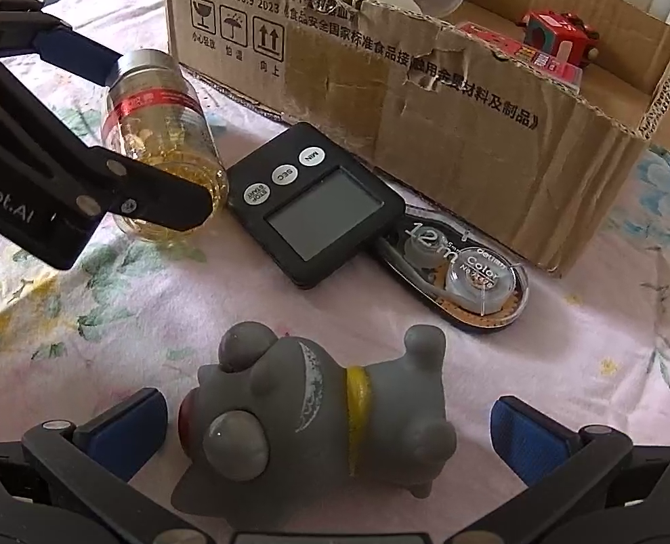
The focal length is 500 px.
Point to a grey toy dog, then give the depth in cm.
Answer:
(320, 424), 11.4 cm

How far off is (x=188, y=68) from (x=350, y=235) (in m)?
0.161

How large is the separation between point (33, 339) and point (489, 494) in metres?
0.165

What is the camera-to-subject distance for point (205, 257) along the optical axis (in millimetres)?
188

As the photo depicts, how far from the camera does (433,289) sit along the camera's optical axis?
0.180 m

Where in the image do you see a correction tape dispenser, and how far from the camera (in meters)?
(461, 277), 0.181 meters

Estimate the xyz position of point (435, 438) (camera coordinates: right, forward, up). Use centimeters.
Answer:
(2.4, 11.5, -4.0)

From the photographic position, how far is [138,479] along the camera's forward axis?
0.133 metres

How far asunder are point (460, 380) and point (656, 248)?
140 mm

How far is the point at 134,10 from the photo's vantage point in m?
0.328

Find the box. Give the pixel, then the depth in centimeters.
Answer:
[482, 121], 17.1 centimeters

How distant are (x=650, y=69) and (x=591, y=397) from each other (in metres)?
0.280

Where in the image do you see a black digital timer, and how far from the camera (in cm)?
(314, 208), 19.0 cm

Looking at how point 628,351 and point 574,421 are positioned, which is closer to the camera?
point 574,421

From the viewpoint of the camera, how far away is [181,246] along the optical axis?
7.49 inches

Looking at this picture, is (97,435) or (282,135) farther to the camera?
(282,135)

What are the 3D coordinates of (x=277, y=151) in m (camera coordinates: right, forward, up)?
(-0.024, 0.206, 0.050)

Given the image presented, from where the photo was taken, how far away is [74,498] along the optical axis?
6.4 cm

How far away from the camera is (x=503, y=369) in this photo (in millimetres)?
170

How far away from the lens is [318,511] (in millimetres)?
135

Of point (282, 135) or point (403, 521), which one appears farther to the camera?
point (282, 135)
